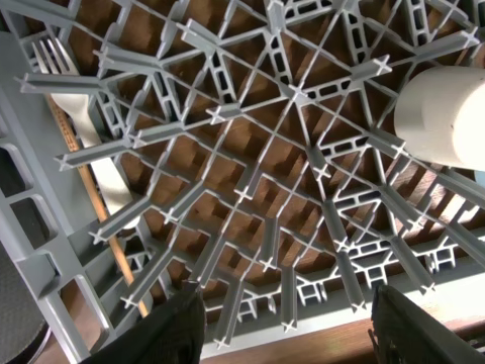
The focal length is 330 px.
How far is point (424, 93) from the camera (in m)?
0.226
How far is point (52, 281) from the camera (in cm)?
23.9
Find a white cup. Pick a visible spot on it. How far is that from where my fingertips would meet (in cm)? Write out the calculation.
Where the fingertips would meet: at (288, 301), depth: about 9.5 cm
White cup: at (470, 115), depth: about 19.0 cm
Forward = object depth - fingertip depth = 19.0 - 9.5 = 9.5 cm
Right of the fingertips: about 10.6 cm
Down from the fingertips: about -7.3 cm
Straight-line distance = sqrt(forward^2 + right^2 + down^2) = sqrt(9.5^2 + 10.6^2 + (-7.3)^2) = 16.0 cm
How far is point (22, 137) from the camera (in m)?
0.246
